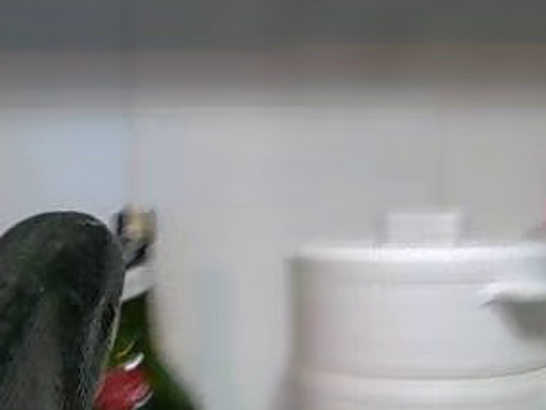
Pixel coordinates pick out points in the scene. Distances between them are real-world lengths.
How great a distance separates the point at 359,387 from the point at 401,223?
123mm

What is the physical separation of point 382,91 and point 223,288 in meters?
0.240

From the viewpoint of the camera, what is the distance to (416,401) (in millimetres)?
457

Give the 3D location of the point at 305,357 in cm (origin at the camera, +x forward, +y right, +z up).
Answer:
(51.9, 2.2, -10.1)

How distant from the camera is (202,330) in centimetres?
67.2

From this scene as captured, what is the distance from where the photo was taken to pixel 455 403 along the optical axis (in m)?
0.453

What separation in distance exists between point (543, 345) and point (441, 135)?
311mm

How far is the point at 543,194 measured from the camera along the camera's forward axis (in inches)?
28.84

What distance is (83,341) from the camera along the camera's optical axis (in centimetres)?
8.7

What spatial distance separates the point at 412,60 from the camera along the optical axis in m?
0.741

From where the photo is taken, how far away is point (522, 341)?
1.500 ft

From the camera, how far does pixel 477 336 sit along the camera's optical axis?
454 millimetres

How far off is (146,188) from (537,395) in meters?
0.372

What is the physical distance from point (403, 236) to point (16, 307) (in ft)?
1.532

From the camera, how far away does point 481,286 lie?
1.495ft

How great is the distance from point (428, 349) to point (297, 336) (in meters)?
0.105

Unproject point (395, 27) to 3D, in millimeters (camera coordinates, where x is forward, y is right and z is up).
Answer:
(742, 119, 171)

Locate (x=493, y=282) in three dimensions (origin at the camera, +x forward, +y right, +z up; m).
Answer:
(0.456, 0.131, -0.046)
